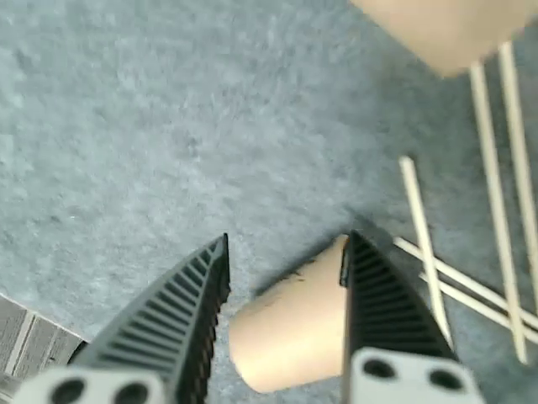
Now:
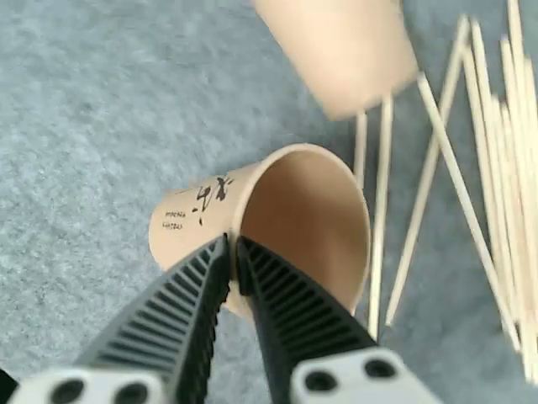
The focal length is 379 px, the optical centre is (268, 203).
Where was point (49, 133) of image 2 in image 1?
[167, 176]
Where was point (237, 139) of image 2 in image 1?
[342, 129]
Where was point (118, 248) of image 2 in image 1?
[254, 266]
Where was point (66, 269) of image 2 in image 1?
hidden
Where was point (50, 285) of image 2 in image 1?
hidden
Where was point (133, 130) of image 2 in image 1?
[240, 152]
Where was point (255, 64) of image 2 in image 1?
[343, 46]
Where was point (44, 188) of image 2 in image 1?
[176, 228]
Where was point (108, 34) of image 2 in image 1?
[194, 67]
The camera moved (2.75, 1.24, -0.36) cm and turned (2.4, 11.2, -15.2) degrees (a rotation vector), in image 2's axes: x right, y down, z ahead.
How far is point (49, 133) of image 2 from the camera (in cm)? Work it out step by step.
Same point in image 1: (167, 176)
Lens distortion: small
With the camera's turn undone = (167, 176) rotated by (-2.4, -11.2, 15.2) degrees = (93, 153)
Disparity in x = 93 - 49 = 44 px
Pixels from centre = 93 - 268 = -175 px
Depth = (focal length * move right - pixels from centre * move ahead) / disparity = (379 * 2.75 - (-175) * (-0.36)) / 44 = (1042.25 - 63) / 44 = 979.25 / 44 = 22.3 cm
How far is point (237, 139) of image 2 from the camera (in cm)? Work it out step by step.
Same point in image 1: (342, 129)
Lens distortion: small
With the camera's turn undone = (342, 129) rotated by (-2.4, -11.2, 15.2) degrees = (282, 158)
Disparity in x = 282 - 237 = 45 px
Pixels from centre = 282 - 268 = 14 px
Depth = (focal length * move right - pixels from centre * move ahead) / disparity = (379 * 2.75 - 14 * (-0.36)) / 45 = (1042.25 - (-5.04)) / 45 = 1047.29 / 45 = 23.3 cm
